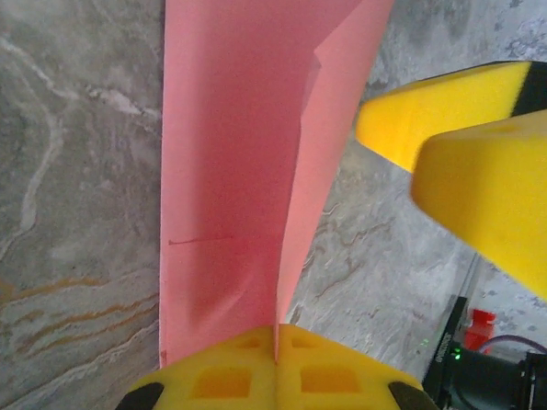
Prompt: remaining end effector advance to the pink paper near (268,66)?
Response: approximately 41 millimetres

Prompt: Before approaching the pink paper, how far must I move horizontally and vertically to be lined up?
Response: 2 millimetres to the left, 64 millimetres up

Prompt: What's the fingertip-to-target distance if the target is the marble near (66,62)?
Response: approximately 78 millimetres

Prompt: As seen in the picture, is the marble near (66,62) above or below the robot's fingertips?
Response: above

